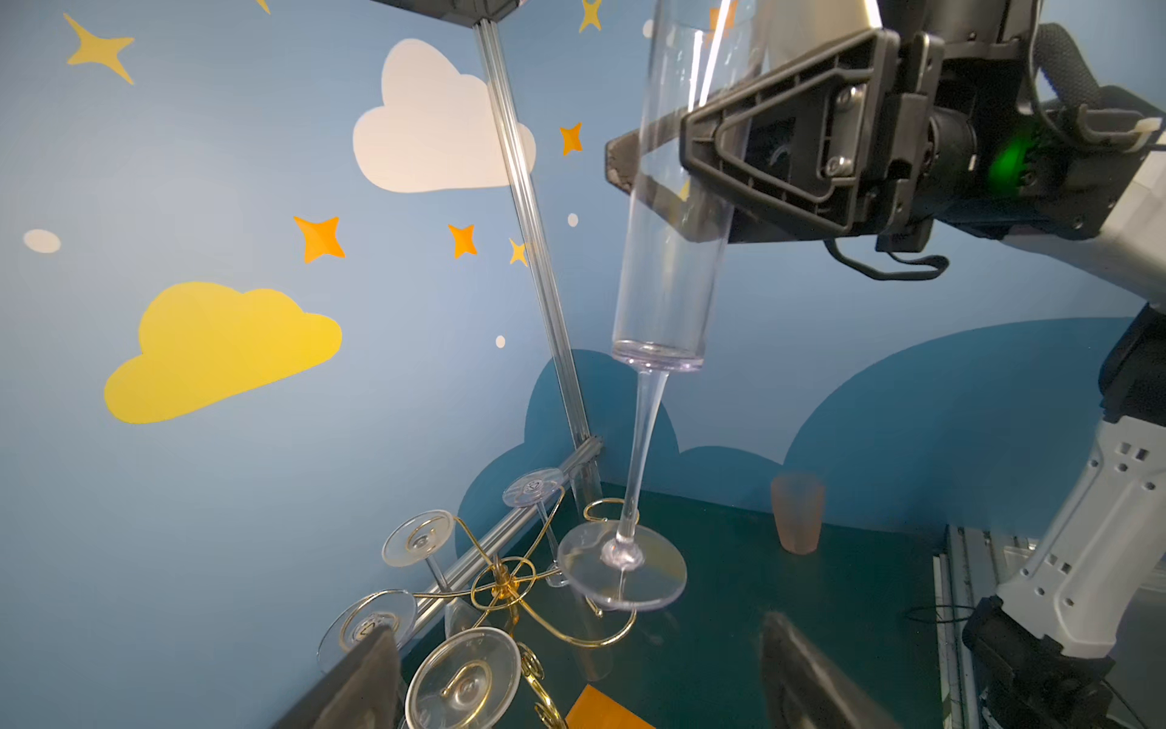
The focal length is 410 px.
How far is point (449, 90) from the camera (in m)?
0.69
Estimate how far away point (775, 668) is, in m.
0.09
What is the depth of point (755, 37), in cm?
15.2
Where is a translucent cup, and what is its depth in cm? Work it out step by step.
Location: (795, 489)
Opposite edges: (798, 474), (798, 554)
Size in the image = 554 - 474 = 80 px
Actual size ≈ 12.8 cm
Distance from the camera = focal length * actual size / size in the image = 410 * 12.8 / 80 = 65.6 cm
